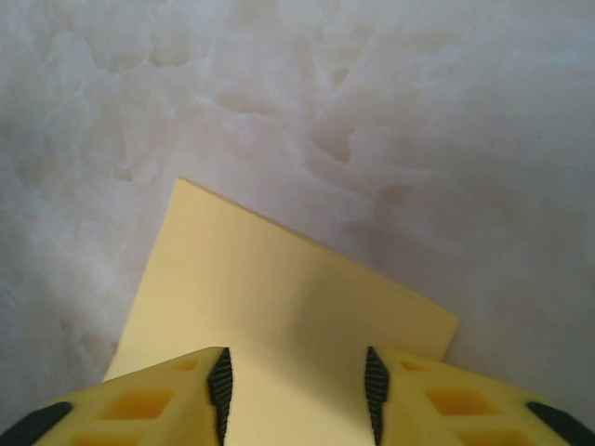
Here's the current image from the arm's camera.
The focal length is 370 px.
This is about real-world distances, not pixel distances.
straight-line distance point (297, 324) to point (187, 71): 3.6 inches
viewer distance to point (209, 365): 3.3 inches
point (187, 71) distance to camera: 4.9 inches
